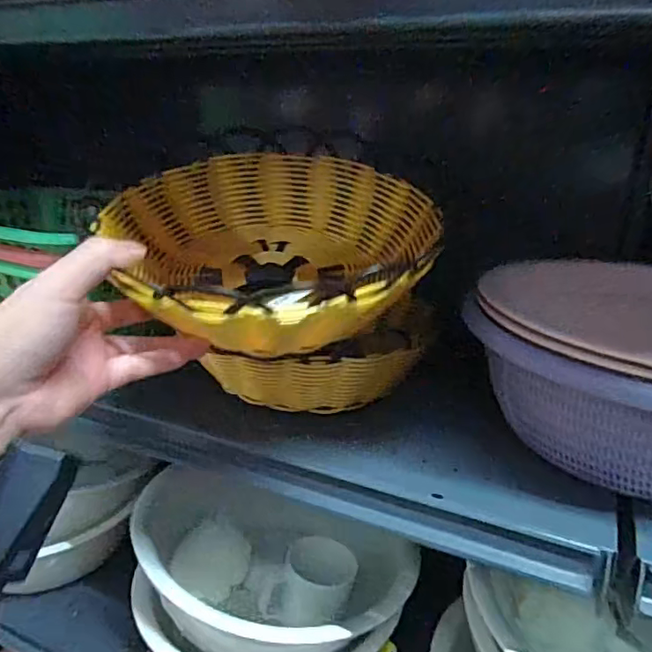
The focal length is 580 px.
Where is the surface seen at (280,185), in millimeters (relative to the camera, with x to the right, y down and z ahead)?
(-44, -134, 558)

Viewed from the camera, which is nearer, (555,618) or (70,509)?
(555,618)

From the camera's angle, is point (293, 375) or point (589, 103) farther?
point (589, 103)

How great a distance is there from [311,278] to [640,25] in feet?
1.133

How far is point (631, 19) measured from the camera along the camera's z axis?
499mm

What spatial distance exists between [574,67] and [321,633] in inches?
22.31

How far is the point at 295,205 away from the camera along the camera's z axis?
1.825ft

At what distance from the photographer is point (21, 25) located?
21.00 inches

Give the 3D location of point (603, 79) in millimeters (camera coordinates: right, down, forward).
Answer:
(246, -218, 528)

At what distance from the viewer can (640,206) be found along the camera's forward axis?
1.804ft

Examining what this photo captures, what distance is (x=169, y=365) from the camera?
0.387 m

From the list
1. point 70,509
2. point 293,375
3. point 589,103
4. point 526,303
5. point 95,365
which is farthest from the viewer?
point 70,509

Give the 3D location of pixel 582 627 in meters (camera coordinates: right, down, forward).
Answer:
(0.246, 0.290, 0.558)

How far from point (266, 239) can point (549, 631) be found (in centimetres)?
46.1

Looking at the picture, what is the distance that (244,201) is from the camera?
552 mm

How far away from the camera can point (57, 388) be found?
32.9 cm

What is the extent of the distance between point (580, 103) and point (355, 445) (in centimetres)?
37.7

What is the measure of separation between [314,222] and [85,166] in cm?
27.8

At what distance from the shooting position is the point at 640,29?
1.635 ft

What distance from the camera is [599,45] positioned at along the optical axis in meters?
0.517

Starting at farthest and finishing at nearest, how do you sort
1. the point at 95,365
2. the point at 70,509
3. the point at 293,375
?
the point at 70,509
the point at 293,375
the point at 95,365

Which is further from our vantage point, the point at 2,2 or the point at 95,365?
the point at 2,2

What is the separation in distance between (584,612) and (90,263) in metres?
0.547
